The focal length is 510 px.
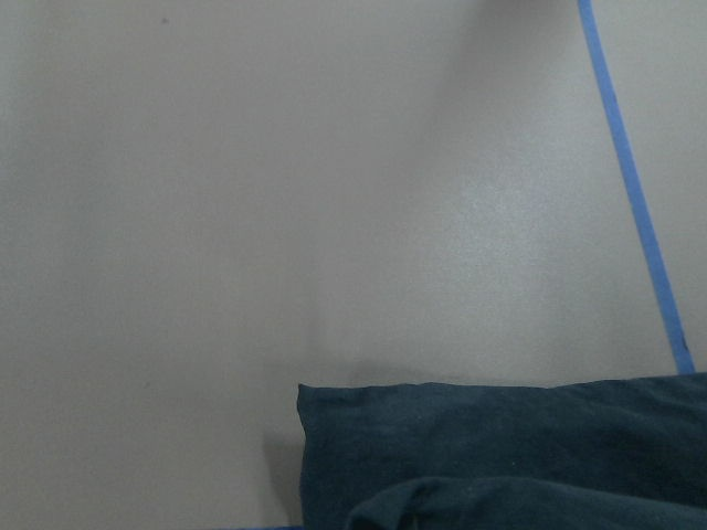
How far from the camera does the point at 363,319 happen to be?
0.849 ft

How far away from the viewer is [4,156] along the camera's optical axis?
273 mm

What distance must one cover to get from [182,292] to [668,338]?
25.3cm

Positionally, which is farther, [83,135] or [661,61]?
[661,61]

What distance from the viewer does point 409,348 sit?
0.838 ft

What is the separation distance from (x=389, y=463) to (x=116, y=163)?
20.9 centimetres

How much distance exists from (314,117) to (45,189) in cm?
14.9

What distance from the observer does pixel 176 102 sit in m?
0.296

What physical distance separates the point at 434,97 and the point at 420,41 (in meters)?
0.045

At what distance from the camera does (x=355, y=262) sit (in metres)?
0.270

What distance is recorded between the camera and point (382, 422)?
0.743 ft

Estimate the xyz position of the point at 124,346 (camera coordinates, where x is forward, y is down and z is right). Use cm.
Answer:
(24.3, 3.7, -10.8)

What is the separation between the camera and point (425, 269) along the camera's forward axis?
272 millimetres

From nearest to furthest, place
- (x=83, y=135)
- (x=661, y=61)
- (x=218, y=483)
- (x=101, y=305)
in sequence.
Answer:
(x=218, y=483), (x=101, y=305), (x=83, y=135), (x=661, y=61)

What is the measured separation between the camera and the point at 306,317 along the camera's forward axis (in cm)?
25.6

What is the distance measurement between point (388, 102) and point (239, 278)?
5.56 inches

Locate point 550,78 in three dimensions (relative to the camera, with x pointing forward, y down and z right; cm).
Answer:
(32.9, -12.1, 12.6)

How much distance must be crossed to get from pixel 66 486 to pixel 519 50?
0.351m

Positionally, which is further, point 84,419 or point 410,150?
point 410,150

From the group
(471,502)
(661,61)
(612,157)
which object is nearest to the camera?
(471,502)

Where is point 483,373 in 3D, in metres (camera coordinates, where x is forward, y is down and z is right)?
(0.254, 0.052, 0.064)

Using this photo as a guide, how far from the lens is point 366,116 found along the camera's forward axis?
0.305 meters

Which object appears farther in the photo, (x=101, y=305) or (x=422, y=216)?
(x=422, y=216)
